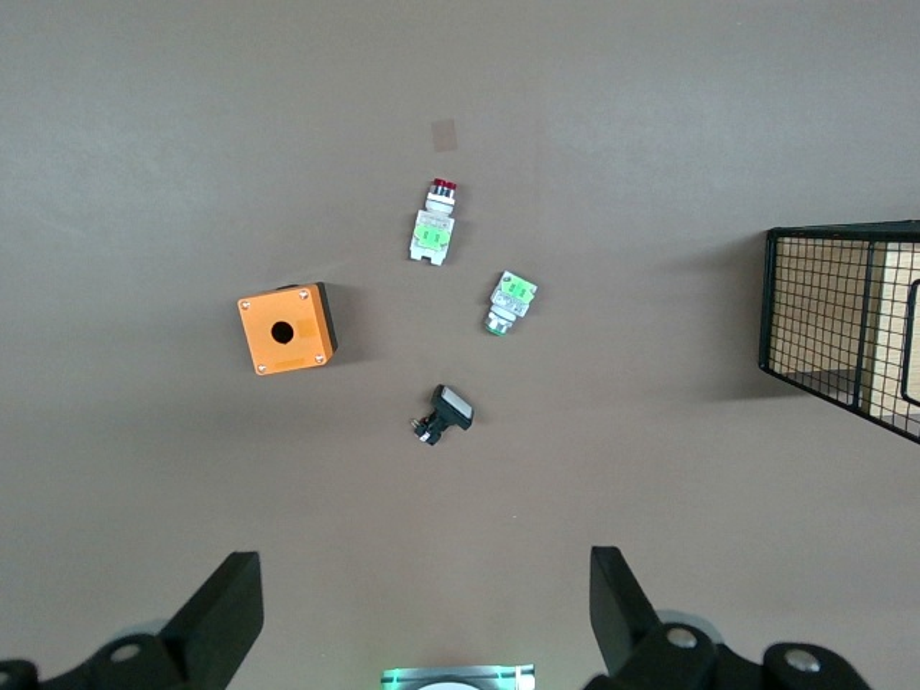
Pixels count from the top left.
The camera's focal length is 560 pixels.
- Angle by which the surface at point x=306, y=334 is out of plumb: 88°
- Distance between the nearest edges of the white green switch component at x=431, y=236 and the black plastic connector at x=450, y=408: 13.0 cm
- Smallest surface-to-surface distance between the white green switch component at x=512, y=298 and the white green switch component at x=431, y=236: 5.9 cm
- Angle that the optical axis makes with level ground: 77°
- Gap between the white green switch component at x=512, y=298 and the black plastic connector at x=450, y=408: 7.6 cm
